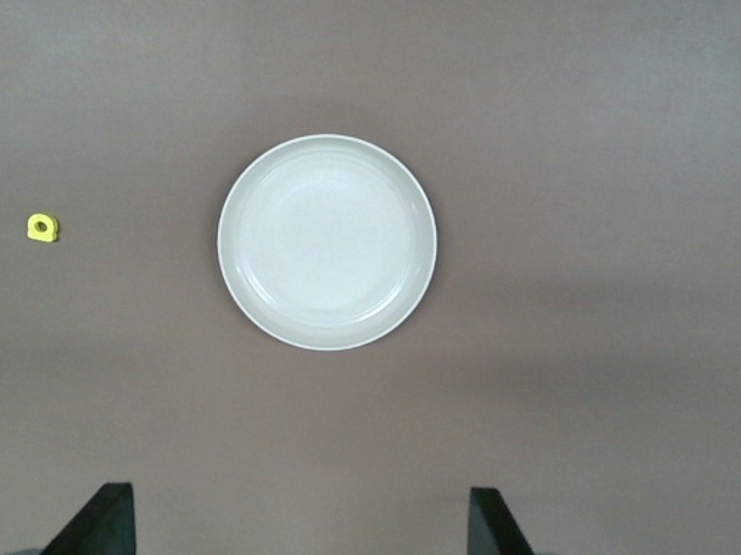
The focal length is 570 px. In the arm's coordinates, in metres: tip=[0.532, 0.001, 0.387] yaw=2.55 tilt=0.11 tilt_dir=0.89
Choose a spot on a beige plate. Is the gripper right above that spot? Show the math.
Beige plate: at (327, 242)
Where the gripper would land: (332, 262)
Error right in the picture ~ -0.003 m
Error up in the picture ~ 0.019 m
Picture right, in the arm's axes = (cos(yaw), sin(yaw)) = (cos(2.55), sin(2.55)) = (-0.830, 0.558)
Picture up, in the arm's axes = (-sin(yaw), cos(yaw)) = (-0.558, -0.830)
Move = error right * picture right + error up * picture up = -0.003 * (-0.830, 0.558) + 0.019 * (-0.558, -0.830) = (-0.008, -0.017) m
New position = tip + move = (0.532, 0.001) + (-0.008, -0.017) = (0.524, -0.016) m
Length of the move = sqrt((-0.008)**2 + (-0.017)**2) = 0.019 m
Lined up (within 0.02 m)? 0.019 < 0.02, so yes
